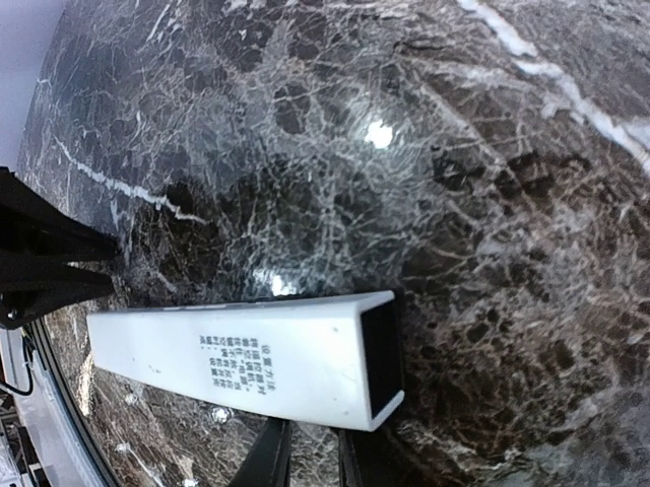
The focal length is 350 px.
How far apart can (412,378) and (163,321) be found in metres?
0.08

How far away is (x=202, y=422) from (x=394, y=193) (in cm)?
12.6

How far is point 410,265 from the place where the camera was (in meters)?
0.09

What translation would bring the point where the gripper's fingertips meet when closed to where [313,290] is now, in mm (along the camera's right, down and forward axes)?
(-1, -38, 10)

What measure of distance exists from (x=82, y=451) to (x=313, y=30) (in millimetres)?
387

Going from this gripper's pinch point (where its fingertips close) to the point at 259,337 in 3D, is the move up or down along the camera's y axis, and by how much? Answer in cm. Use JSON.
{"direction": "up", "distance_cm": 3.0}

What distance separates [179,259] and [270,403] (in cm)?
8.4

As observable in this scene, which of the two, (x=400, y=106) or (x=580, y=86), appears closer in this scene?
(x=580, y=86)

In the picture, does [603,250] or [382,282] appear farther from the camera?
[382,282]

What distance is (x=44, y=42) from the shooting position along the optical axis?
0.37 meters

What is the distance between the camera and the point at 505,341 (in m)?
0.07

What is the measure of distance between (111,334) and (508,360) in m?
0.15

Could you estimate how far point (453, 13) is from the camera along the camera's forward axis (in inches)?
3.05

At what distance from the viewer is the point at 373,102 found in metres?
0.09

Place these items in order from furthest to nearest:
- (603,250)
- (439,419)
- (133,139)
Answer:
1. (133,139)
2. (439,419)
3. (603,250)

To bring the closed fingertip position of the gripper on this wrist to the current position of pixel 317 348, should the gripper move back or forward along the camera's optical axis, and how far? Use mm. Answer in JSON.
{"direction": "back", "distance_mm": 23}

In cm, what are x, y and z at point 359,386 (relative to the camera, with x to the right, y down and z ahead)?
(0.9, 2.9, 6.6)

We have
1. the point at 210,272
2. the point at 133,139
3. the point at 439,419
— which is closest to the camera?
the point at 439,419

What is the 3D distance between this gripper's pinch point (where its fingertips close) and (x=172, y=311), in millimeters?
56

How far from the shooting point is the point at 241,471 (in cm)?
6.2

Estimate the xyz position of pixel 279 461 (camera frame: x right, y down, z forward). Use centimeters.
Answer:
(-0.8, 4.7, 6.5)

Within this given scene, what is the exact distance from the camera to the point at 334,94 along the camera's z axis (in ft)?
0.32

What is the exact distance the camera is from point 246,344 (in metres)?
0.08

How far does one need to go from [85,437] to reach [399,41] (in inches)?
14.58

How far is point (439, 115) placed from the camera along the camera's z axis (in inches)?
3.23

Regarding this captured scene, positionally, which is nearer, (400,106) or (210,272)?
(400,106)

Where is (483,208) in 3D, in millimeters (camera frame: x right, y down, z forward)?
(40, -9, 77)
